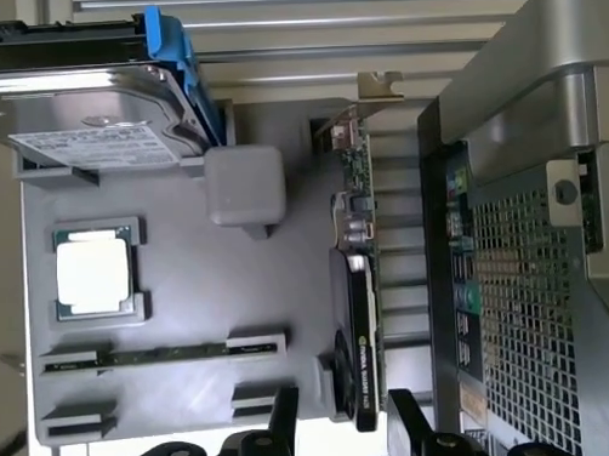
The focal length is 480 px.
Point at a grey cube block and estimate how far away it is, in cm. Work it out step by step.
Pixel: (243, 176)
Endpoints: (242, 146), (247, 227)
Apparent size = √((247 − 242)² + (227 − 146)²) = 81 px
Actual size ≈ 2.9 cm
Depth = focal length × actual size / apparent size = 480 × 2.9 / 81 = 17.2 cm
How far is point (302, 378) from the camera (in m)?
0.31
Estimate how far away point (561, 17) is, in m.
0.16
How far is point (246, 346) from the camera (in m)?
0.29
